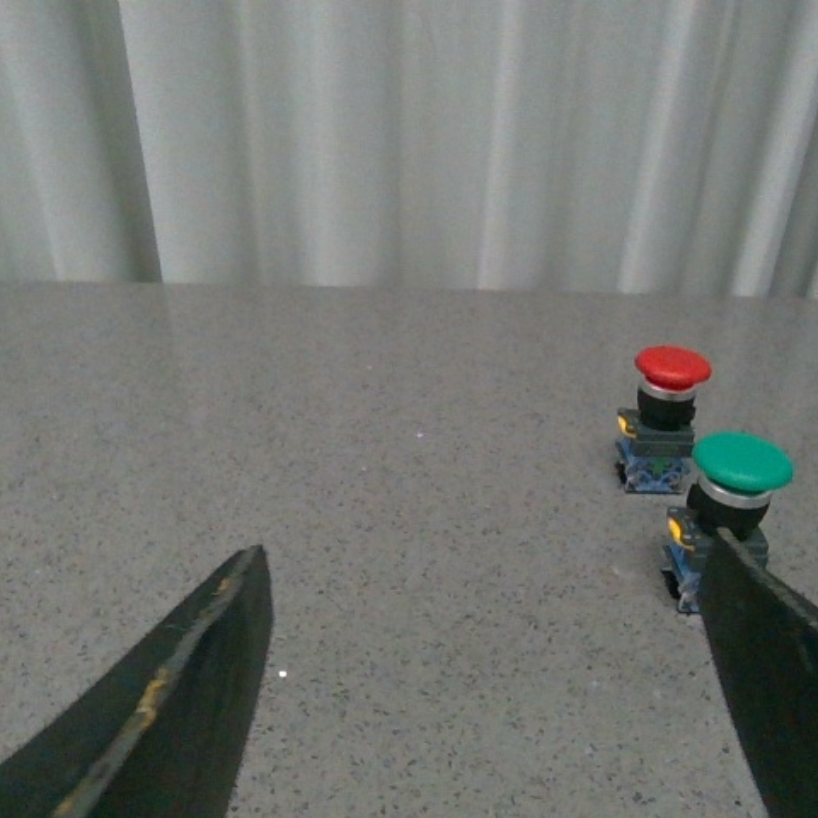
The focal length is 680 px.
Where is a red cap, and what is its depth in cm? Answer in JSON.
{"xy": [672, 367], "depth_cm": 35.0}
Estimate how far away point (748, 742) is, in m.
0.09
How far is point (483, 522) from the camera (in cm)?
35.6
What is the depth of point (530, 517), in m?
0.36
